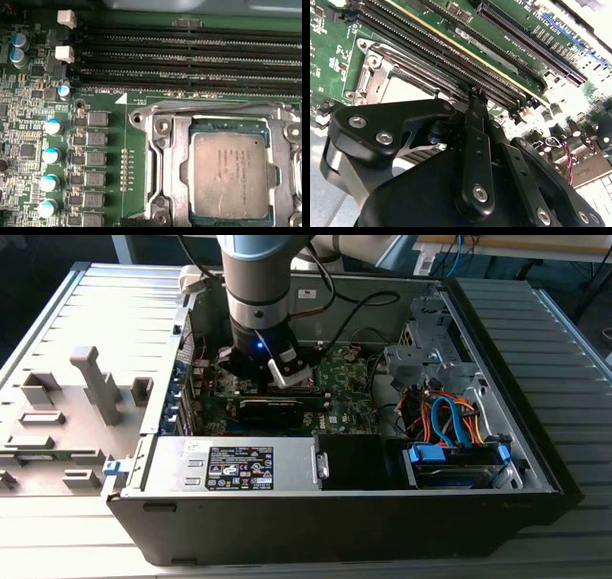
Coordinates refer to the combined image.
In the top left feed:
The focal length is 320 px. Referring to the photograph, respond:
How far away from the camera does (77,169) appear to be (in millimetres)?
167

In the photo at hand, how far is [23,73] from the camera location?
0.172 metres

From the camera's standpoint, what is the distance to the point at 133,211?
0.548ft

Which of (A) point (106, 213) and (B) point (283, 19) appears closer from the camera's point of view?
(A) point (106, 213)

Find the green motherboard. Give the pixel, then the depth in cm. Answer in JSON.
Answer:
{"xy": [18, 142], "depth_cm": 16.6}

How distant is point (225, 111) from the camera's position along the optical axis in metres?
0.180

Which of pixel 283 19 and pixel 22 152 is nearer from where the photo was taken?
pixel 22 152

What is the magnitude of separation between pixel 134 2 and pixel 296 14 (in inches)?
3.69

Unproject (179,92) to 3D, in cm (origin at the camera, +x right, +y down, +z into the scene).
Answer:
(1.5, -1.2, 18.0)

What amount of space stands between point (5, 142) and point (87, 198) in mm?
54

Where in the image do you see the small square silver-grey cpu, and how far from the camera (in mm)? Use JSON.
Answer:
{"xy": [231, 177], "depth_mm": 168}

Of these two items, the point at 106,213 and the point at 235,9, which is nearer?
the point at 106,213

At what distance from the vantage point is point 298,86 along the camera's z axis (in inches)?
7.30

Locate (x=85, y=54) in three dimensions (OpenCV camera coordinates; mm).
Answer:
(-37, -33, 175)

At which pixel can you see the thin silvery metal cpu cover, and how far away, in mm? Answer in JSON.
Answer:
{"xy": [181, 178], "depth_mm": 167}

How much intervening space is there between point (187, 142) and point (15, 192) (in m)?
0.093

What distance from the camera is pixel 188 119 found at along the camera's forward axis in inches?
6.69

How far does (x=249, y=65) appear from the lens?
18.5 centimetres

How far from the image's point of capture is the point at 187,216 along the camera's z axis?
0.163 metres
